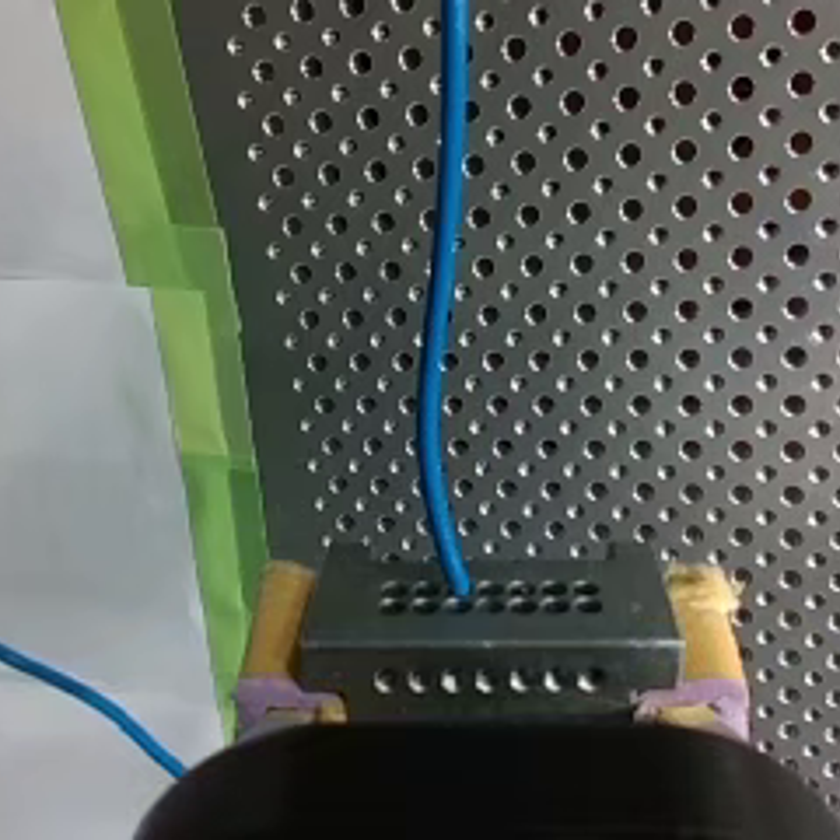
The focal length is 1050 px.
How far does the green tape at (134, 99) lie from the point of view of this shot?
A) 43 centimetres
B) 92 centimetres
A
